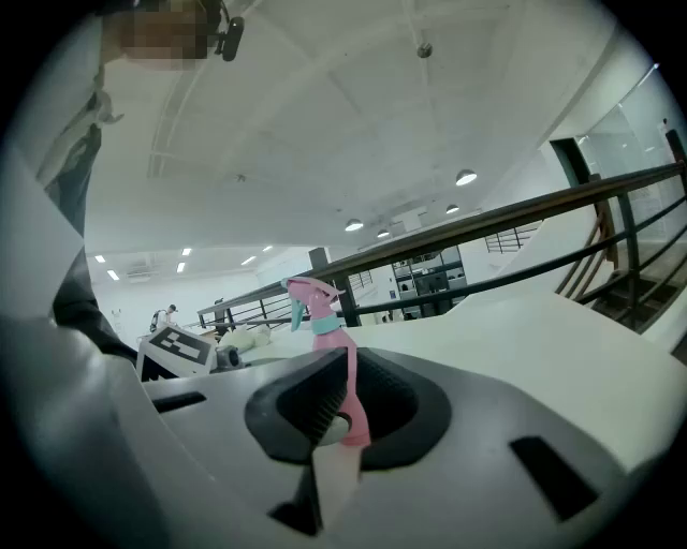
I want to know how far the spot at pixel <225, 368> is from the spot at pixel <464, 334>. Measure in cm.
45.0cm
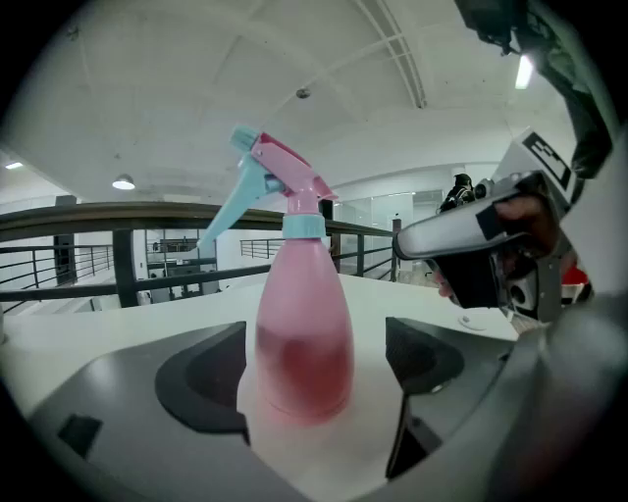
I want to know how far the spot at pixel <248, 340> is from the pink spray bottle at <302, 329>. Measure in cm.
20.3cm
